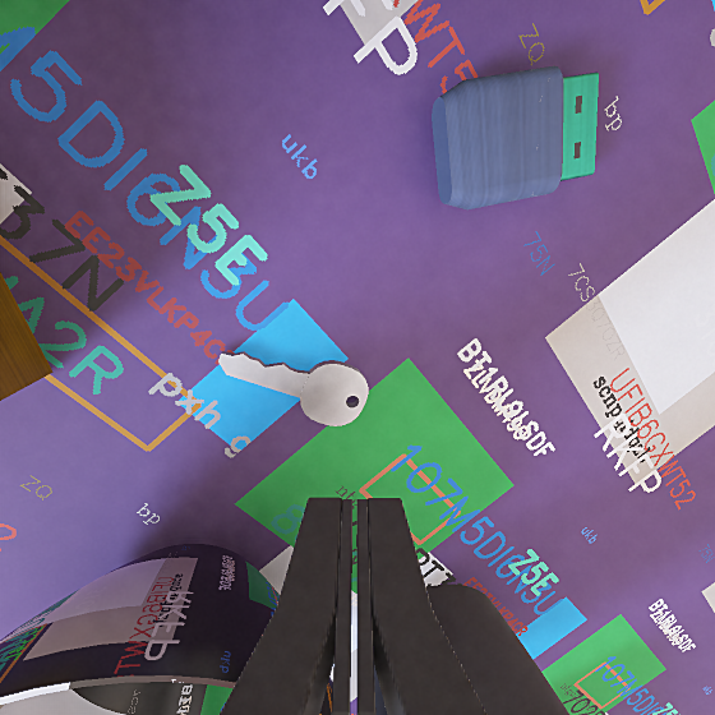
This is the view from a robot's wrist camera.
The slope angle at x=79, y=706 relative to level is 58°.
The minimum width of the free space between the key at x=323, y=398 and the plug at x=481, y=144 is 5.0 cm.
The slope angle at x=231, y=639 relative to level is 73°.
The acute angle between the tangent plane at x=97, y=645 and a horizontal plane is 79°.
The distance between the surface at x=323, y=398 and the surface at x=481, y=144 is 7.6 cm.
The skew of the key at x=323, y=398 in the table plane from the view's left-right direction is 24°.
